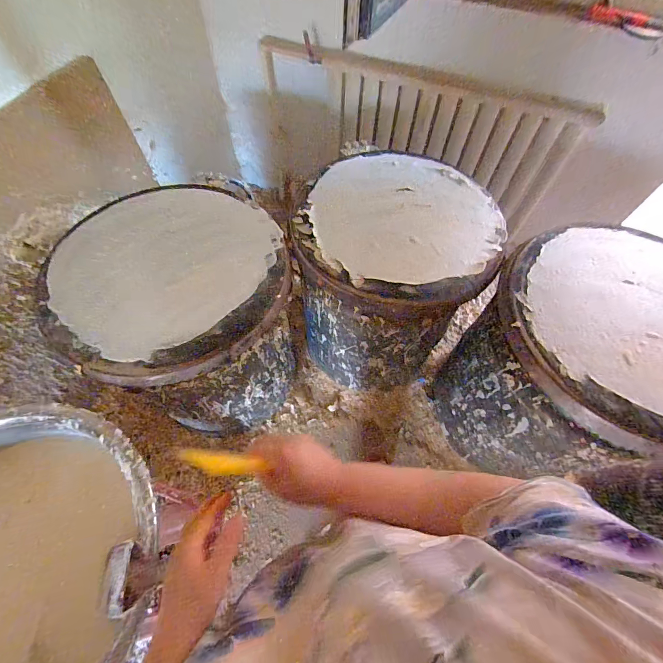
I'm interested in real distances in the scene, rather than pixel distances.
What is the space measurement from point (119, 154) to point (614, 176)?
6.067 feet

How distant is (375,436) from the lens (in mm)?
1384

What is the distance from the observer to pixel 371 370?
120.0cm

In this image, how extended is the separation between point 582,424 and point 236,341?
0.779 m

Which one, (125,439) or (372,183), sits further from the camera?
(372,183)

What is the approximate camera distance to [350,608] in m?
0.231

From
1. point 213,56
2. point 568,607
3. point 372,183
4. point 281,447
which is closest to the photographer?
point 568,607

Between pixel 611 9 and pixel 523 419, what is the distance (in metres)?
1.220

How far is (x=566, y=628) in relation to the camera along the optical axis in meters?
0.166

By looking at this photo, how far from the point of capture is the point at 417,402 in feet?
4.612

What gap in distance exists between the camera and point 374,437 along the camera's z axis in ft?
4.539

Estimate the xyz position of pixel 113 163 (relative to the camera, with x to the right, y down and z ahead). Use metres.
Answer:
(-0.747, -0.574, 1.170)

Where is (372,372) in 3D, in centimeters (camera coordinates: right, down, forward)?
(14.4, 14.7, 121.4)

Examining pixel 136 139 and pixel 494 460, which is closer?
pixel 494 460

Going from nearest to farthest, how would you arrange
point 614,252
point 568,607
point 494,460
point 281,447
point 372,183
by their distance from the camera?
point 568,607 → point 281,447 → point 614,252 → point 372,183 → point 494,460

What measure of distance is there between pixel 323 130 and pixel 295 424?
1.255 metres

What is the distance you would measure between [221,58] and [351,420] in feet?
5.440

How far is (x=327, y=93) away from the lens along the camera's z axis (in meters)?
1.378

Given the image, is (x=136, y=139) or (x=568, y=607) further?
(x=136, y=139)

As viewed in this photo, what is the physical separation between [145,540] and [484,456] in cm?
102.4

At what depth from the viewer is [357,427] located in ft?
4.543

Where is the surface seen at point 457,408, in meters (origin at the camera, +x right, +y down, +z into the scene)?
(0.428, 0.261, 1.162)

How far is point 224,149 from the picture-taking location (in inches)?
71.72
